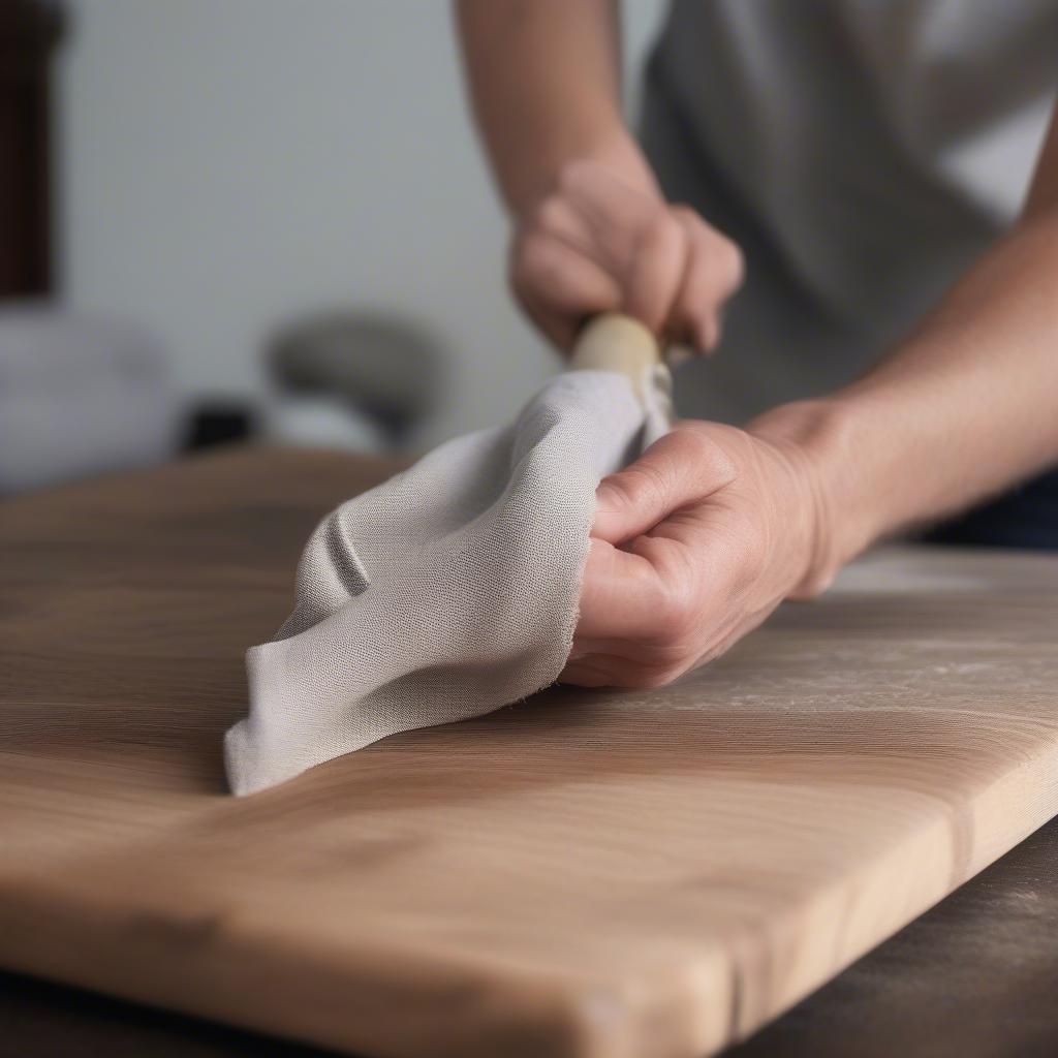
**Question:** Need depth of the linen rag from the camera.
Options: 83 cm | 162 cm | 42 cm | 317 cm
**Answer:** 83 cm

